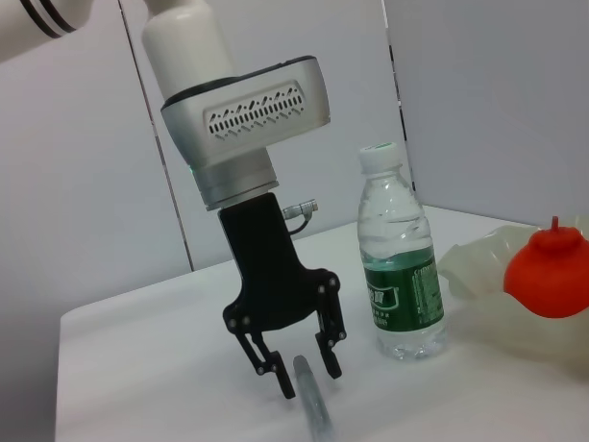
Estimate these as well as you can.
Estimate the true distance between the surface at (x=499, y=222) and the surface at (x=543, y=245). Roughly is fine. 324 millimetres.
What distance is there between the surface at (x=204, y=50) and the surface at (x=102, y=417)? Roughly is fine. 328 millimetres.
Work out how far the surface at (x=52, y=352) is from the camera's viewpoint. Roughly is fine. 854 millimetres.
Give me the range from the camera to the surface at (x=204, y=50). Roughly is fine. 380 millimetres.
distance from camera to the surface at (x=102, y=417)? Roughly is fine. 511 millimetres.
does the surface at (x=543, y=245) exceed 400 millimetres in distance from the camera Yes.
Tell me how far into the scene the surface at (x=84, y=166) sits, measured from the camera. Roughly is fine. 837 millimetres.
